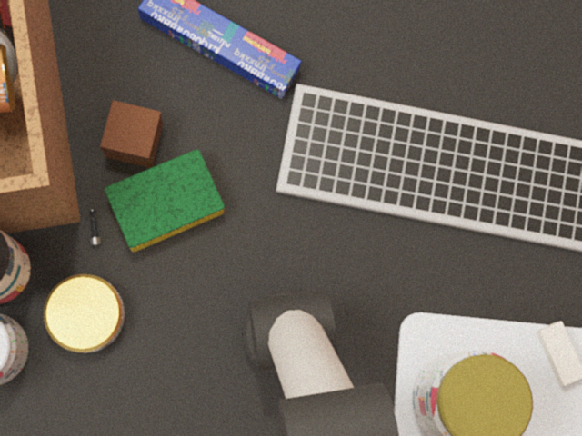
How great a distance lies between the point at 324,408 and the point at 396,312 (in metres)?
0.43

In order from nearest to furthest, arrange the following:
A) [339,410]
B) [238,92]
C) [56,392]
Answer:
1. [339,410]
2. [56,392]
3. [238,92]

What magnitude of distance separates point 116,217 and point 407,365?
1.248ft

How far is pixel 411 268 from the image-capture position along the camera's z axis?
115.3cm

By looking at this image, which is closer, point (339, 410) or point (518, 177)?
point (339, 410)

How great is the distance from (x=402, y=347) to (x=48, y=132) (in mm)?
401

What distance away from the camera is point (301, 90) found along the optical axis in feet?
3.81

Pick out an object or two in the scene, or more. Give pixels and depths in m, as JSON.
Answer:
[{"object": "block", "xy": [560, 353], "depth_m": 0.905}, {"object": "keyboard", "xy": [433, 167], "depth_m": 1.157}]

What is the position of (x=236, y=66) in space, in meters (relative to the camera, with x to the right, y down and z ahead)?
(-0.063, -0.175, 1.149)

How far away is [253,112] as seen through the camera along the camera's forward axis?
3.833ft

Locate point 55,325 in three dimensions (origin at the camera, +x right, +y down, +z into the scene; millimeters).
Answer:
(-255, 117, 1077)

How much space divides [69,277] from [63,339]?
0.07m

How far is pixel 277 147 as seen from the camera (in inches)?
45.82

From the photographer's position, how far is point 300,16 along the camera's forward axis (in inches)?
46.91

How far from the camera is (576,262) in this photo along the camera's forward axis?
1.17 metres

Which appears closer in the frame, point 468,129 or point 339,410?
point 339,410

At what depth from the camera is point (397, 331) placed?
114.0 cm

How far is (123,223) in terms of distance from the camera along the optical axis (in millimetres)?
1097
